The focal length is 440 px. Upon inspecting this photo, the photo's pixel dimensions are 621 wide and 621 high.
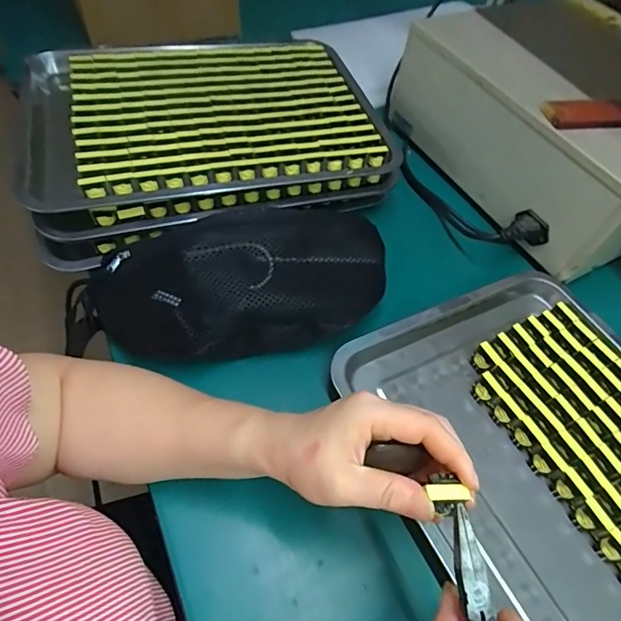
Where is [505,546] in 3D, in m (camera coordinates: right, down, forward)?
(0.149, 0.181, 0.337)

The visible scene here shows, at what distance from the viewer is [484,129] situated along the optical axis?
0.55m

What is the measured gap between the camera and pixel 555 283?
1.594ft

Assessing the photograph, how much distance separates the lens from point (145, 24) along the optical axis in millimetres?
765

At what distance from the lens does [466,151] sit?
0.57m

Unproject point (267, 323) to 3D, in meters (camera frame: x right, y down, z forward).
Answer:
(-0.038, 0.011, 0.384)

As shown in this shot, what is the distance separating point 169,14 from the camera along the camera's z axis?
0.75 m

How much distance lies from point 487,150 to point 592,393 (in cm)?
31.4

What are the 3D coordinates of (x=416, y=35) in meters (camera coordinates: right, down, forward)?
(0.127, -0.331, 0.544)

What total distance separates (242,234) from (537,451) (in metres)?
0.32

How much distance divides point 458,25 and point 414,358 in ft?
1.47

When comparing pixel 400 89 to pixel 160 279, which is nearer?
pixel 160 279

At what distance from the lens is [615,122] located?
0.45 meters

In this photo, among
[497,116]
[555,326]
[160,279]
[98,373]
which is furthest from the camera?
[497,116]

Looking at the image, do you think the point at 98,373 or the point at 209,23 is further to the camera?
the point at 209,23

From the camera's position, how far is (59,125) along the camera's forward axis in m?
0.54

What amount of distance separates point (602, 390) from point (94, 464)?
436mm

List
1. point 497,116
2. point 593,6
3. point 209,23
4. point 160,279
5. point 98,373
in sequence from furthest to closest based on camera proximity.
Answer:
point 209,23 → point 593,6 → point 497,116 → point 160,279 → point 98,373

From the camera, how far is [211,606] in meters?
0.30

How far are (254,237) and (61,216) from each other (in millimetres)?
183

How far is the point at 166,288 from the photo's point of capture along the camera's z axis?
1.297ft

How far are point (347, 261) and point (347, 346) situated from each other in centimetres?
8.3
